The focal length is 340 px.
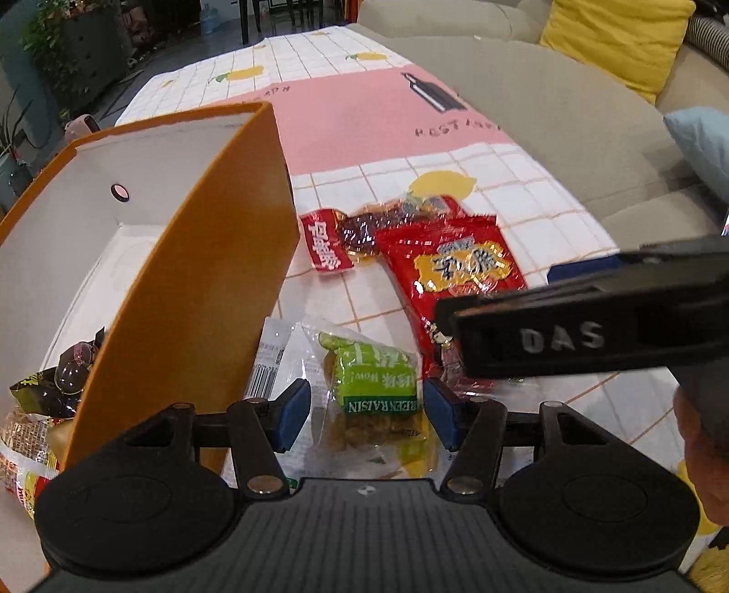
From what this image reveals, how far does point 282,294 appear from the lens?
233mm

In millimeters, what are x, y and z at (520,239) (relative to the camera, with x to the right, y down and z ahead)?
(126, -54, 256)

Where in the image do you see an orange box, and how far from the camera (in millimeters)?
(191, 291), 129 millimeters

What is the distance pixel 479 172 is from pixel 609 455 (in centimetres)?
30.2

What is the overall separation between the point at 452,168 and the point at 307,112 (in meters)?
0.213

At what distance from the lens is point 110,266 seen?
25.5 centimetres

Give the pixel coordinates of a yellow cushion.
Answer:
(625, 36)

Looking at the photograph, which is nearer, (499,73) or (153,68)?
(499,73)

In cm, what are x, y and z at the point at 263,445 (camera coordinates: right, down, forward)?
(-2.5, 3.4, 7.6)

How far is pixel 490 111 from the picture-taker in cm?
40.2

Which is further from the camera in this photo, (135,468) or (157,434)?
(157,434)

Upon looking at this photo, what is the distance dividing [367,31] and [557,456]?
3.406ft

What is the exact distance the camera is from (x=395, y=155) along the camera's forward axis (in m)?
0.323

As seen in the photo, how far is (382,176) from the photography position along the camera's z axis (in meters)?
0.303

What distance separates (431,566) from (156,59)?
442.6cm

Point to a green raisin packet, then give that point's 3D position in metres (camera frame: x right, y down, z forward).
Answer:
[378, 388], at (0.005, 0.037, 0.149)

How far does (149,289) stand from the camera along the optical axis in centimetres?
10.3

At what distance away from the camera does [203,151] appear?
202 mm

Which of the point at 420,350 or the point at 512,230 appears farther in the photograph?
the point at 512,230

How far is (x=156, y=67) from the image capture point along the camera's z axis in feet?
7.452
